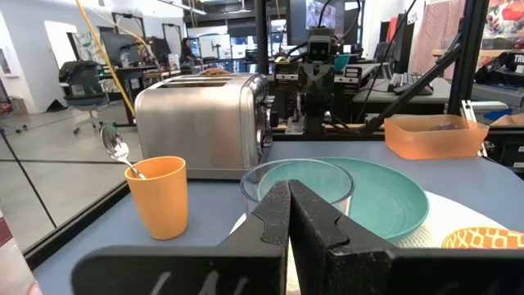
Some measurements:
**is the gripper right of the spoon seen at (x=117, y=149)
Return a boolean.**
true

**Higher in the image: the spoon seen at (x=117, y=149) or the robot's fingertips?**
In the image, the spoon seen at (x=117, y=149) appears higher than the robot's fingertips.

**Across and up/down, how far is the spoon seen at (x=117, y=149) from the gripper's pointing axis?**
The sideways and vertical offset from the gripper's axis to the spoon seen at (x=117, y=149) is 21.1 cm to the left and 6.6 cm down.

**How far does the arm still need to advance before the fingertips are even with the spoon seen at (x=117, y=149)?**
The forward distance from the fingertips along the gripper's axis to the spoon seen at (x=117, y=149) is 24.0 cm.

